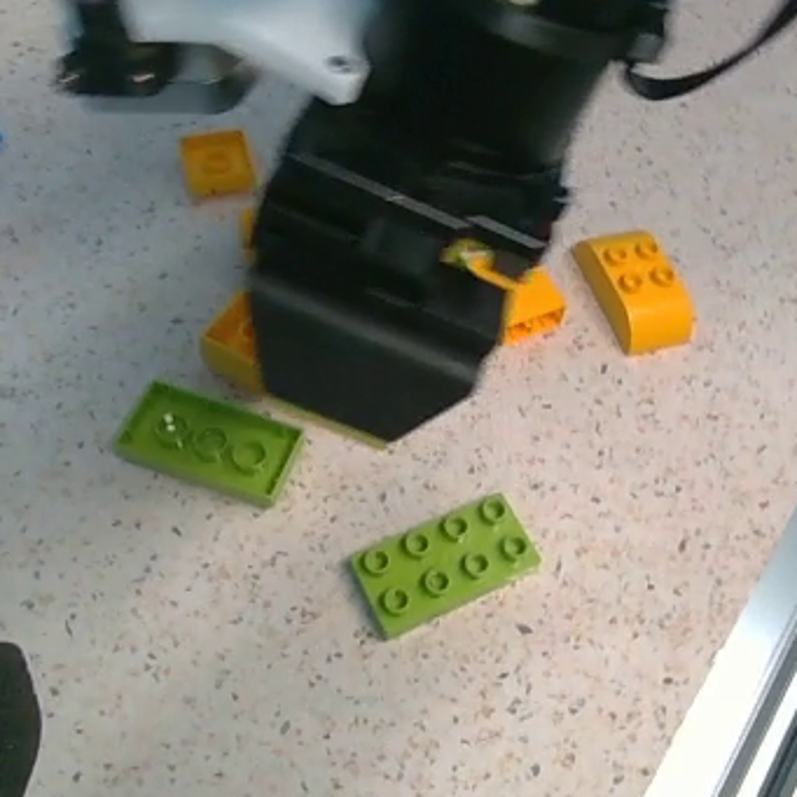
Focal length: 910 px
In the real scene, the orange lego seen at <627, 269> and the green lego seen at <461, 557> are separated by 15.6 centimetres, point to point.
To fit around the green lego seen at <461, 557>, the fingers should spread 3.3 centimetres.
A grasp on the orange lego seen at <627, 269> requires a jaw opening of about 3.6 centimetres.
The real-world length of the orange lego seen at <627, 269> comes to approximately 5.6 centimetres.
